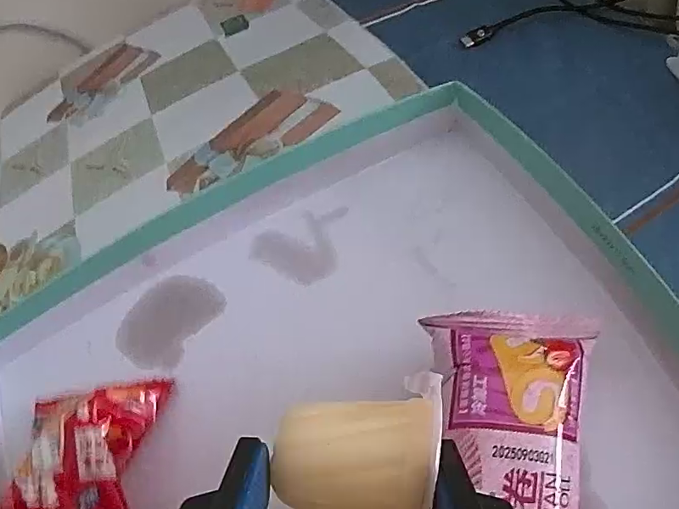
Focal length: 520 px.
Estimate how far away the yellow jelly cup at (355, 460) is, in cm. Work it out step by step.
Real span ≈ 3.7 cm
Opposite edges: (273, 447), (436, 473)
Apparent span = √((436 - 273)² + (473 - 447)²) = 165 px
Distance from the camera = focal length · real span / apparent span = 520 · 3.7 / 165 = 11.7 cm
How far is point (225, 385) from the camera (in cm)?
21.5
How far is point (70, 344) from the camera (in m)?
0.240
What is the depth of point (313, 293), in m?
0.228
